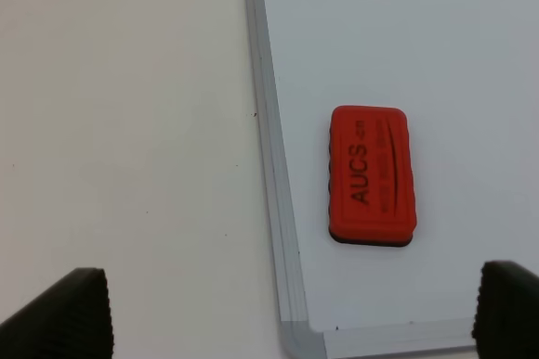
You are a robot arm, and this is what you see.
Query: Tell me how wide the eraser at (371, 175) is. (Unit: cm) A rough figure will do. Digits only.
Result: 5
